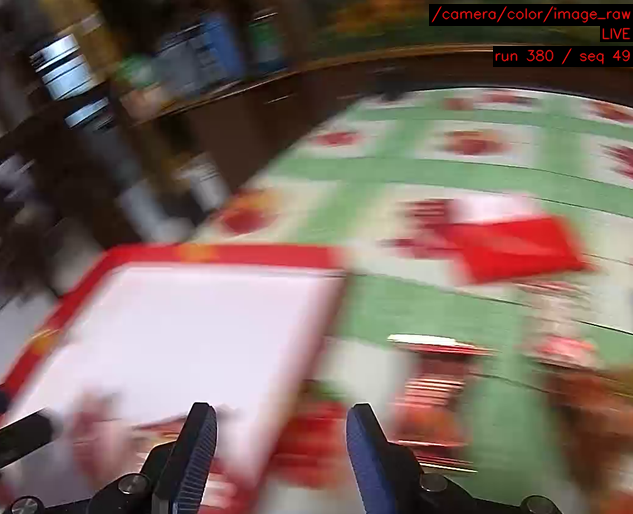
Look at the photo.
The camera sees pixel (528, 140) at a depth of 38 cm.
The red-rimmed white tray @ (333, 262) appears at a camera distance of 26 cm.
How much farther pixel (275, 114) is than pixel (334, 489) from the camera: 131 cm.
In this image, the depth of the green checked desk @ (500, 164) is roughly 35 cm.
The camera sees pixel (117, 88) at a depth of 176 cm.
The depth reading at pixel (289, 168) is 47 cm.
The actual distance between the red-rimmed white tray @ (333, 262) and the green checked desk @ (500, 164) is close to 22 cm.
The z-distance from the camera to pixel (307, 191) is 41 cm.
